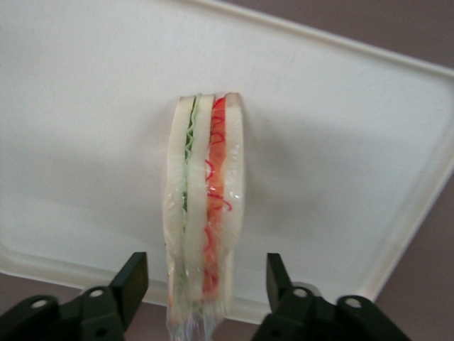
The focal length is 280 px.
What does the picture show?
A wrapped sandwich with green and red layers lies on a white tray, with two black gripper fingers at the bottom of the view.
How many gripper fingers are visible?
Two gripper fingers are visible.
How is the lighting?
Dim and soft
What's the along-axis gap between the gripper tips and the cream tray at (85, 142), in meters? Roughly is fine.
0.07 m.
